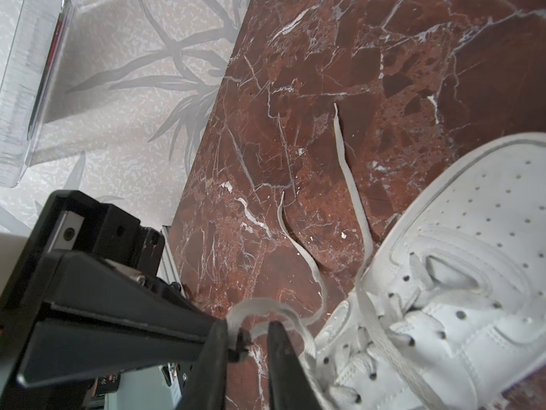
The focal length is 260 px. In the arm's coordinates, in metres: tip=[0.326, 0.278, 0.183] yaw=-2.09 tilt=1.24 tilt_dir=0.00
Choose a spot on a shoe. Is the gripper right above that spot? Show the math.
Shoe: pixel (496, 270)
Going straight down, the gripper lands at: (376, 331)
Error right in the picture: about 0.054 m
Error up in the picture: about 0.023 m
Picture right, in the arm's axes = (cos(yaw), sin(yaw)) = (cos(-2.09), sin(-2.09)) = (-0.496, -0.868)
Picture up, in the arm's axes = (-sin(yaw), cos(yaw)) = (0.868, -0.496)
Move = error right * picture right + error up * picture up = 0.054 * (-0.496, -0.868) + 0.023 * (0.868, -0.496) = (-0.007, -0.058) m
Target = tip + move = (0.326, 0.278) + (-0.007, -0.058) = (0.319, 0.220) m
Distance to move = sqrt((-0.007)^2 + (-0.058)^2) = 0.058 m
Lined up (within 0.02 m)? 0.058 >= 0.02, so no
